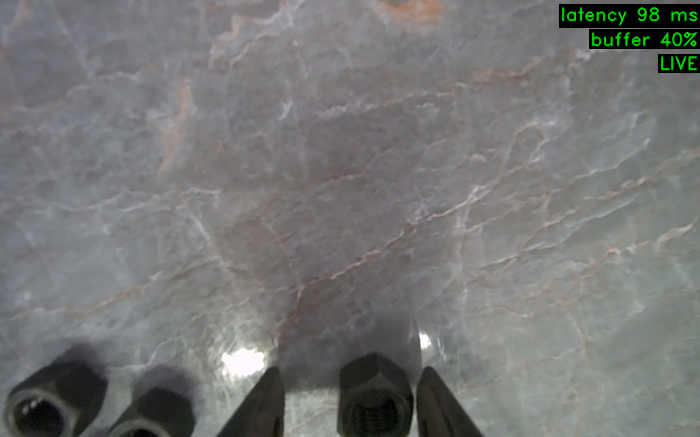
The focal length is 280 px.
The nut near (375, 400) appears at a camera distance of 9 centimetres.
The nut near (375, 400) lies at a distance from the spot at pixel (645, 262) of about 10 centimetres.
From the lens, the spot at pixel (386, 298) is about 9 centimetres away.
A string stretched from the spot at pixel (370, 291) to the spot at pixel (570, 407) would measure 9 centimetres.
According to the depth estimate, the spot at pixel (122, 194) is 8 centimetres from the camera.
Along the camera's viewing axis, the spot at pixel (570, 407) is 10 centimetres out.
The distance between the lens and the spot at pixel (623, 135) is 9 centimetres.
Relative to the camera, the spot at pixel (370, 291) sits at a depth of 9 centimetres.
